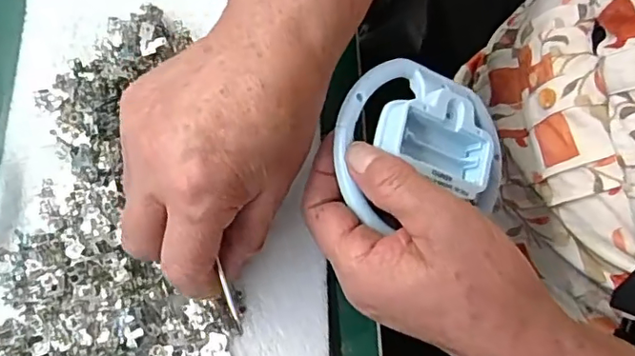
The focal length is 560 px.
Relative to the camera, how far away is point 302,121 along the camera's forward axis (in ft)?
0.828

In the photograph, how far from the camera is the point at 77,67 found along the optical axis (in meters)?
0.338

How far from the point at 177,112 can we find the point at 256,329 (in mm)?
122

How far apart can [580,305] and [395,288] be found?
212mm

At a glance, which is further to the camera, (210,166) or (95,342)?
(95,342)

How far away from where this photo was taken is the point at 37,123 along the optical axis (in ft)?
1.109

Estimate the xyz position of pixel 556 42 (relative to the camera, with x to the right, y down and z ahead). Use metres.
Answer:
(0.156, -0.089, 0.365)

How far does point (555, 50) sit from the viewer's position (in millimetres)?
361

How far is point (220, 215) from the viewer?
237mm

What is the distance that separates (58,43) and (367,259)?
24.8 centimetres

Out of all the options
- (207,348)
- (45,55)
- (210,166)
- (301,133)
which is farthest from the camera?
(45,55)

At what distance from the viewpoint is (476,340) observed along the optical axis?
9.38 inches

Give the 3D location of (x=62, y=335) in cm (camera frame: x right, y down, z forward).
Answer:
(-12.5, 7.8, 27.5)

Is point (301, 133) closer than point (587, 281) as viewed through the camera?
Yes

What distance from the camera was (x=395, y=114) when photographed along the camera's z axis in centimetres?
28.2

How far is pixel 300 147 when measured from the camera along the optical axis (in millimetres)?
256

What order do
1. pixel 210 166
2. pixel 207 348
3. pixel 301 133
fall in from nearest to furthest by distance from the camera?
pixel 210 166
pixel 301 133
pixel 207 348

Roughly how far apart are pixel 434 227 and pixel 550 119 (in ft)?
0.556

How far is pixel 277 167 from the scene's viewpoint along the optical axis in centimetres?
24.9

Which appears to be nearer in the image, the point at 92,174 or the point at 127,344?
the point at 127,344

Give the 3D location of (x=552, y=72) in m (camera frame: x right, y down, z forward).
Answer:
(0.150, -0.067, 0.358)

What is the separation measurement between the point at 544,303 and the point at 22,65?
0.329 metres

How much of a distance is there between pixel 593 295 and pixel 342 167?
0.220 meters
